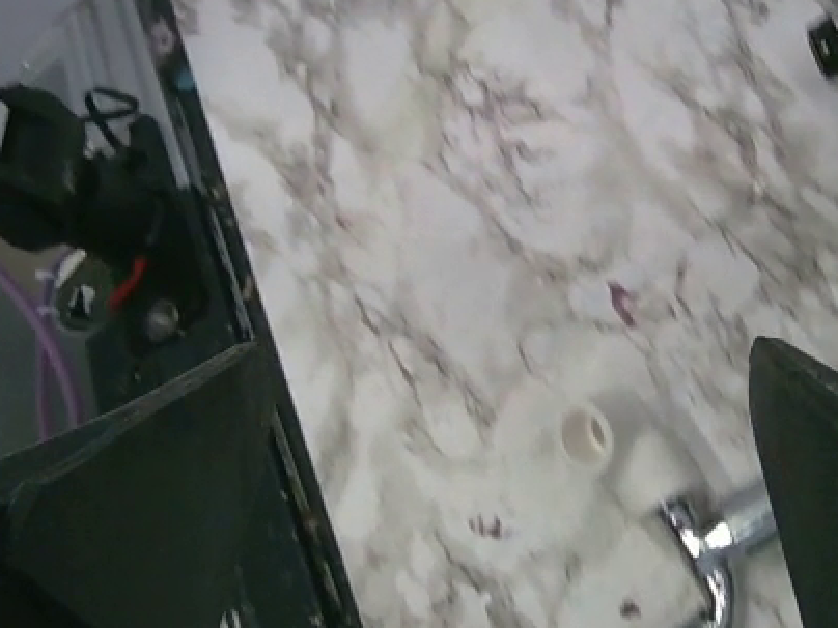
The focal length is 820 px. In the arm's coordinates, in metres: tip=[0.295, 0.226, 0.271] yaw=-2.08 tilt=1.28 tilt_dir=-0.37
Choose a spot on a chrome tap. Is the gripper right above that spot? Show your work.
Chrome tap: pixel (743, 525)
Going straight down, the gripper lands at: (767, 485)
Offset right in the image ≈ -0.007 m
Offset up in the image ≈ -0.018 m
Image right, in the arm's axes = (cos(yaw), sin(yaw)) = (cos(-2.08), sin(-2.08)) = (-0.487, -0.873)
Image up, in the arm's axes = (-sin(yaw), cos(yaw)) = (0.873, -0.487)
Move = offset right * image right + offset up * image up = -0.007 * (-0.487, -0.873) + (-0.018) * (0.873, -0.487) = (-0.012, 0.015) m
New position = tip + move = (0.295, 0.226) + (-0.012, 0.015) = (0.283, 0.241) m
Length of the move = sqrt((-0.012)^2 + 0.015^2) = 0.019 m
Lined up (within 0.02 m)? 0.019 < 0.02, so yes
